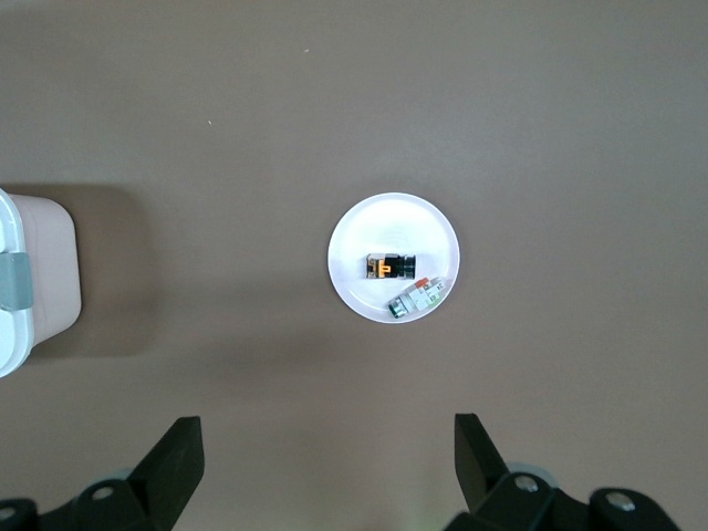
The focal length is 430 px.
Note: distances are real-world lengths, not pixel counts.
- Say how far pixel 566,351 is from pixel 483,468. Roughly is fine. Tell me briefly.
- Looks like 59 centimetres.
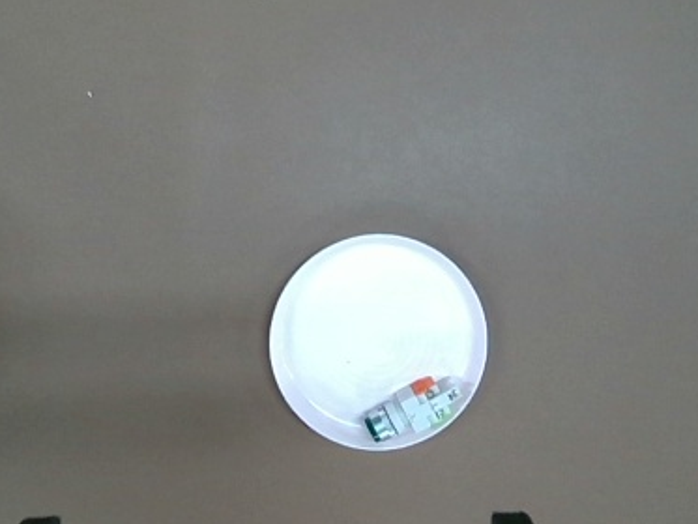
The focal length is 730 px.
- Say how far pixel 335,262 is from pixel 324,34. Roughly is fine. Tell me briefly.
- Looks like 19 centimetres.
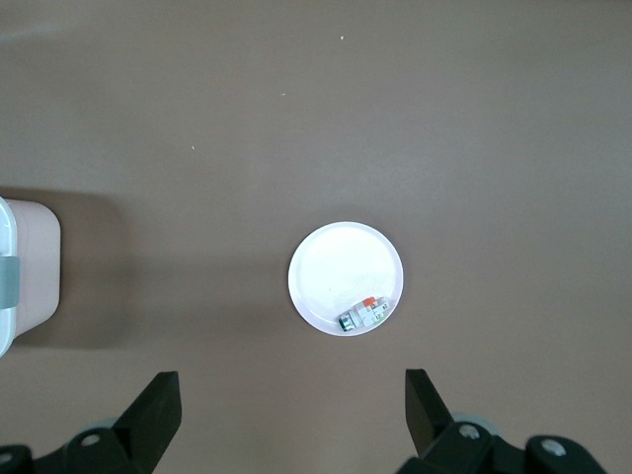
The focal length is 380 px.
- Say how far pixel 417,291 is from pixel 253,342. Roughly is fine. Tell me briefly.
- Looks like 28 centimetres.
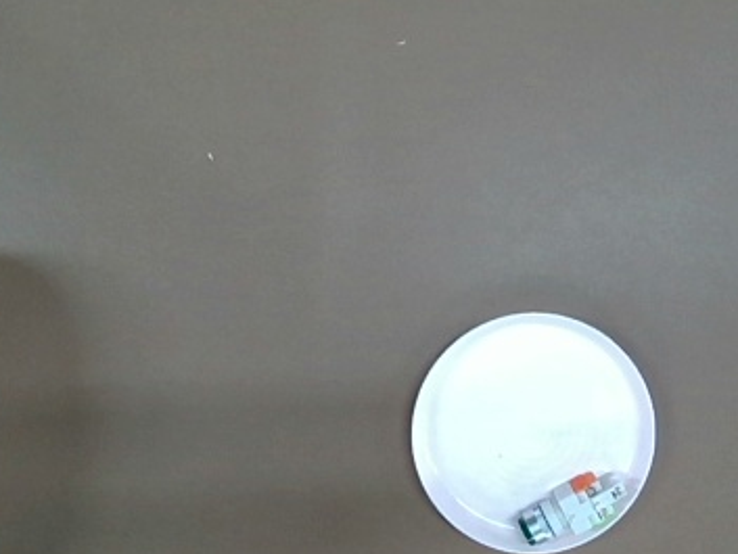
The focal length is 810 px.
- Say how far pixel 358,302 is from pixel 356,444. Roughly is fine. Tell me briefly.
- Looks like 11 centimetres.
